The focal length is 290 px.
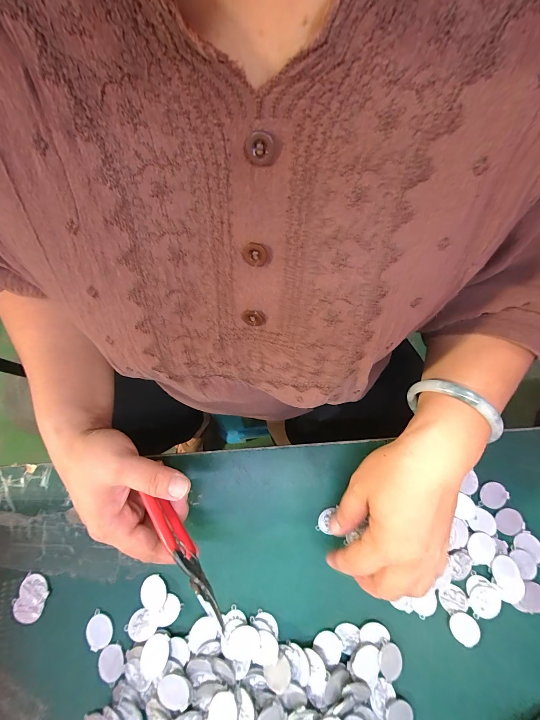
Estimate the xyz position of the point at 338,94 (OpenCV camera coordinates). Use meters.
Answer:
(0.028, -0.108, 0.118)

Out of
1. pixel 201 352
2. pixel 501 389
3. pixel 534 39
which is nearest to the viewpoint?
pixel 534 39

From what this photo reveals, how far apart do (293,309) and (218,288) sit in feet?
0.145

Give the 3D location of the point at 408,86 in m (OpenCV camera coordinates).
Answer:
(0.055, -0.109, 0.116)

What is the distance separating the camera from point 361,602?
252mm

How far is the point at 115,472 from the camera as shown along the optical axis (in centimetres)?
20.3

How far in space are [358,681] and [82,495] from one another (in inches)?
10.25

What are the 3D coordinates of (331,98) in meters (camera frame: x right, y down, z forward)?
(0.025, -0.107, 0.119)

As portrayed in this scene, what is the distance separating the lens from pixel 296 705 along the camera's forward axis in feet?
0.736

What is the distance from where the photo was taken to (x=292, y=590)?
25.5 cm

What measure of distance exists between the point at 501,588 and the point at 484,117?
340mm

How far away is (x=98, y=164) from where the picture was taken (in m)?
0.134

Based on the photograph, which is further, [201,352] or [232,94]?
[201,352]

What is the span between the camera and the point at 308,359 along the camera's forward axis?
0.606 feet

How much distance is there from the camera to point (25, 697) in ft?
0.781

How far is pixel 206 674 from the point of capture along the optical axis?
23.2cm

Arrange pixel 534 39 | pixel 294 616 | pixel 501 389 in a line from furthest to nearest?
pixel 294 616, pixel 501 389, pixel 534 39

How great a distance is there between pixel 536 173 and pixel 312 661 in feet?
1.165

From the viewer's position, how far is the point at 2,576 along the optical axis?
25.9cm

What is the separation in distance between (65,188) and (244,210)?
0.086m

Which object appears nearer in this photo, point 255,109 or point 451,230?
point 255,109

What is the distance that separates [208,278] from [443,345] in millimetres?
212
